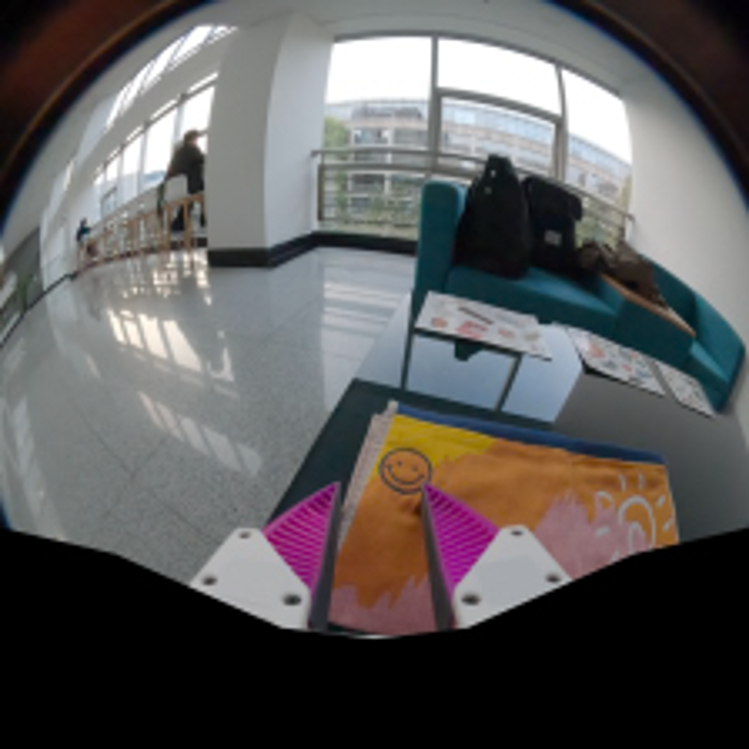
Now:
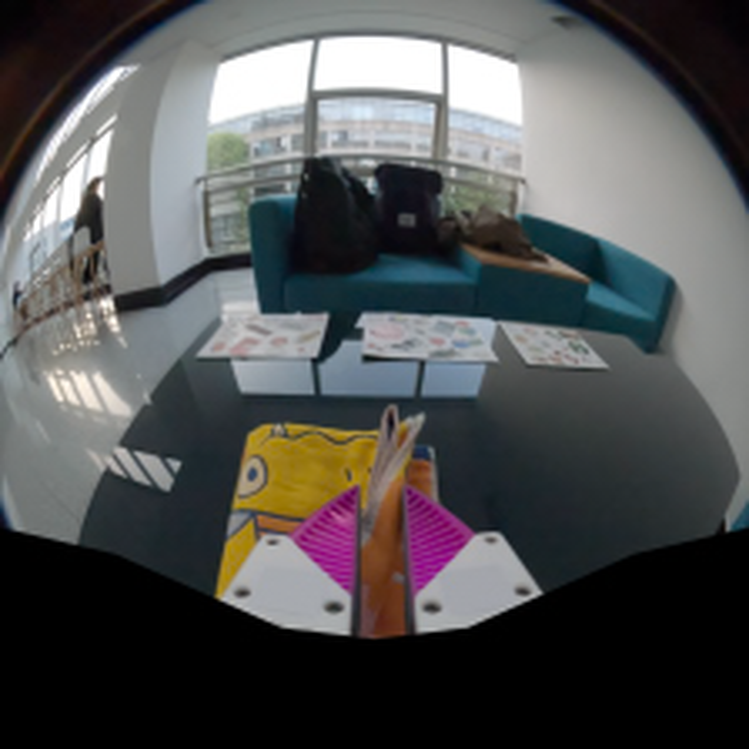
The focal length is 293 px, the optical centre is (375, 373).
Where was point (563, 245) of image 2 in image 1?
[672, 294]
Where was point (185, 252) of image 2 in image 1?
[295, 221]
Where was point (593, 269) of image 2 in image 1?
[687, 320]
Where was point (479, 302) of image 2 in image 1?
[618, 334]
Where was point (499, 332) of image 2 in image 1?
[657, 369]
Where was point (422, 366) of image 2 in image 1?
[628, 388]
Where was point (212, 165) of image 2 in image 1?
[329, 141]
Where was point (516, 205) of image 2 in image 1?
[622, 240]
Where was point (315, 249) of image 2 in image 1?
[487, 246]
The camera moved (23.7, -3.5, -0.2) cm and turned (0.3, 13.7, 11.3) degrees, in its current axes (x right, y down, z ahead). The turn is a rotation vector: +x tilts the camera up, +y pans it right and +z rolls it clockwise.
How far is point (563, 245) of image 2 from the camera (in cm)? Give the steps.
Same point in image 1: (672, 294)
Lens distortion: too large to triangulate
Depth by eye: about 124.8 cm
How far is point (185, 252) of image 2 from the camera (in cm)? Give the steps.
Same point in image 1: (295, 221)
Lens distortion: too large to triangulate
Depth by eye: about 215.4 cm
